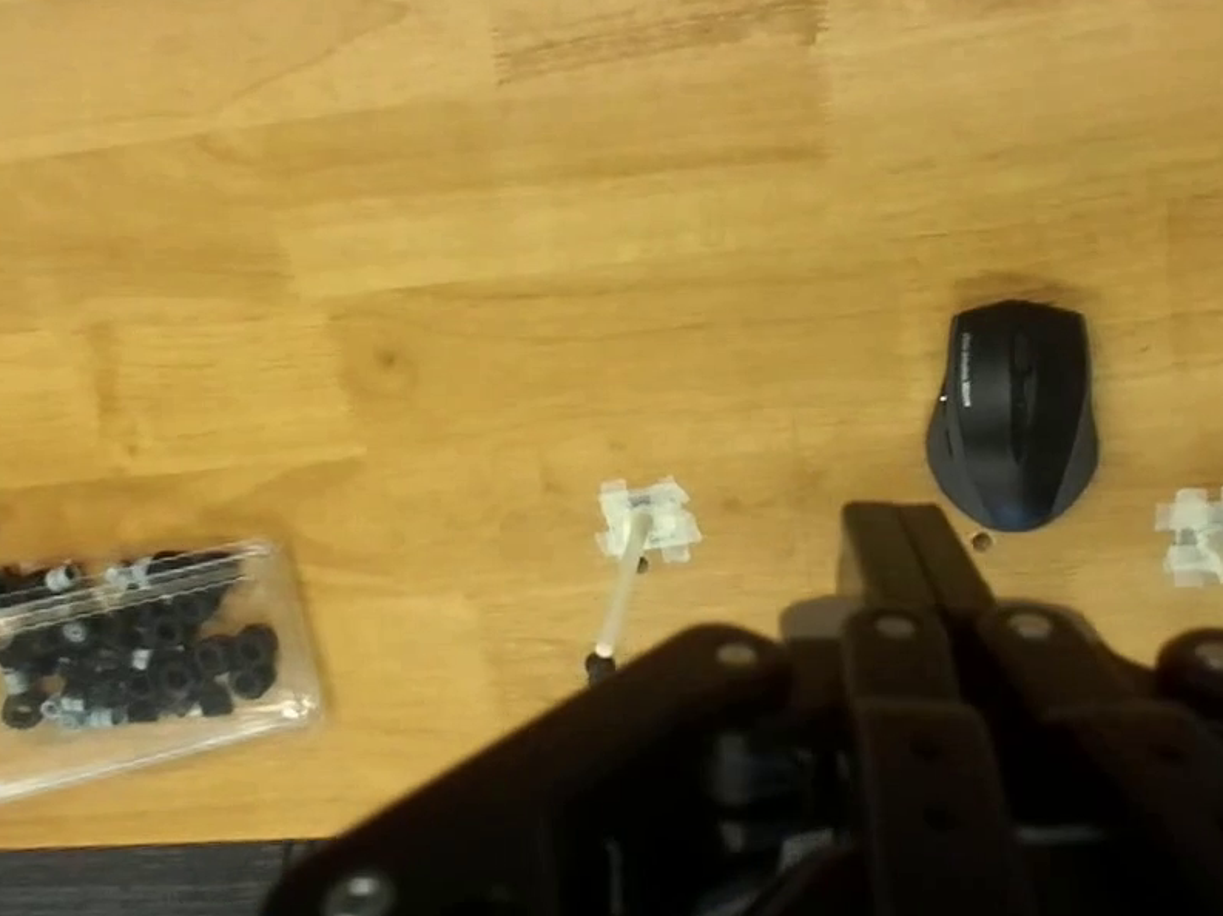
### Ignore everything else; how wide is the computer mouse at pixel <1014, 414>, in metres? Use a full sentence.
The computer mouse at pixel <1014, 414> measures 0.069 metres across.

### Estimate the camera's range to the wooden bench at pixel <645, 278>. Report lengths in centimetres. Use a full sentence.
The distance between the lens and the wooden bench at pixel <645, 278> is 49.6 centimetres.

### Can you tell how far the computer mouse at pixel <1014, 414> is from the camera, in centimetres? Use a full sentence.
The estimated depth of the computer mouse at pixel <1014, 414> from the camera is 48.3 centimetres.

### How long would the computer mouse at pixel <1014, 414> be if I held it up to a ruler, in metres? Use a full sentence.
Physically, the computer mouse at pixel <1014, 414> is about 0.105 metres in length.

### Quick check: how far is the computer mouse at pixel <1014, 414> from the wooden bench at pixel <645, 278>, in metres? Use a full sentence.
The distance of the computer mouse at pixel <1014, 414> from the wooden bench at pixel <645, 278> is about 0.169 metres.

